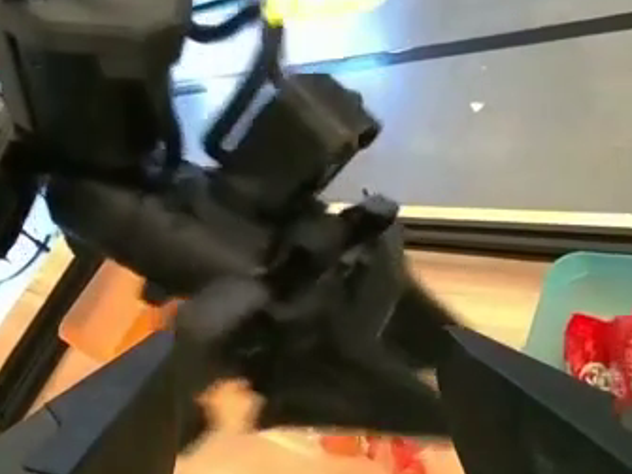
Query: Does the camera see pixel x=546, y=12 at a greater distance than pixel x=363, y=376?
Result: Yep.
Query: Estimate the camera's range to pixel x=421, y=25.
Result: The distance from the camera to pixel x=421, y=25 is 7.0 feet.
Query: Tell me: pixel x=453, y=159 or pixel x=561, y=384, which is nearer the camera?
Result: Looking at pixel x=453, y=159 and pixel x=561, y=384, what sits nearer the lens is pixel x=561, y=384.
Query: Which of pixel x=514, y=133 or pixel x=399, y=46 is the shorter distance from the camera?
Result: Between pixel x=514, y=133 and pixel x=399, y=46, the one that comes first in depth is pixel x=514, y=133.
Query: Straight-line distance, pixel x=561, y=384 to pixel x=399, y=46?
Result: From pixel x=561, y=384 to pixel x=399, y=46 it is 7.2 feet.
